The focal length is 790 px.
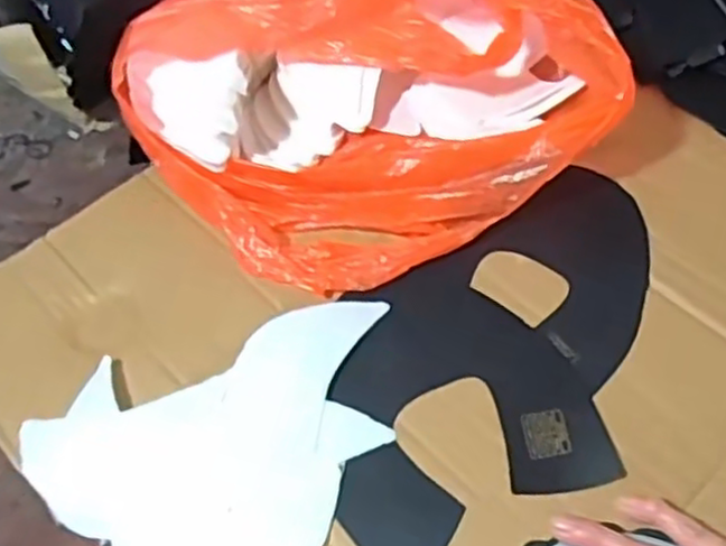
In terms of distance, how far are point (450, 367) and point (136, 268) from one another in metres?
0.239

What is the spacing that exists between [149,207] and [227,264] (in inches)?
3.46

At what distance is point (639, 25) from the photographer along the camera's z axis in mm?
599

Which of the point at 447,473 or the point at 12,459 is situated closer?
the point at 447,473

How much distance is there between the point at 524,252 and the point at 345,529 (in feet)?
0.709

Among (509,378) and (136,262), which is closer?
(509,378)

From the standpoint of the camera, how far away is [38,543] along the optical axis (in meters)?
0.475

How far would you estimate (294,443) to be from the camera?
1.553ft

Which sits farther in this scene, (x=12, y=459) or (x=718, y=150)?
(x=718, y=150)

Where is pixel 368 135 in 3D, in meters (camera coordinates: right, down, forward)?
(0.005, -0.101, 0.584)

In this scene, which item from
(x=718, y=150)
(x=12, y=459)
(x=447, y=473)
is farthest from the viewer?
(x=718, y=150)

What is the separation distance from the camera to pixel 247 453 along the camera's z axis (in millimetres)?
472

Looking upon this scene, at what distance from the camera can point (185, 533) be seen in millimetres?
451

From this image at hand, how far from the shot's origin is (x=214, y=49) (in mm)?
578

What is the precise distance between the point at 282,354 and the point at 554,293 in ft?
0.591

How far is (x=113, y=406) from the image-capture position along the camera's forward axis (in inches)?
19.42

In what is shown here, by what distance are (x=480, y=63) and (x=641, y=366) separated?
0.250 meters

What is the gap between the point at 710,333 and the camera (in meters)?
0.482

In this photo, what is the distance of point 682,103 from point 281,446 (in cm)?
39.2

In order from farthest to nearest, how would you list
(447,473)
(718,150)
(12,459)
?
(718,150), (12,459), (447,473)

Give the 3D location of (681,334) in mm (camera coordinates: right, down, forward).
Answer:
(205, 40, 484)

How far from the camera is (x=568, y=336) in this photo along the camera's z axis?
0.490 m

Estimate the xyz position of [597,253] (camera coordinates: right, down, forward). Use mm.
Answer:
(161, -13, 523)
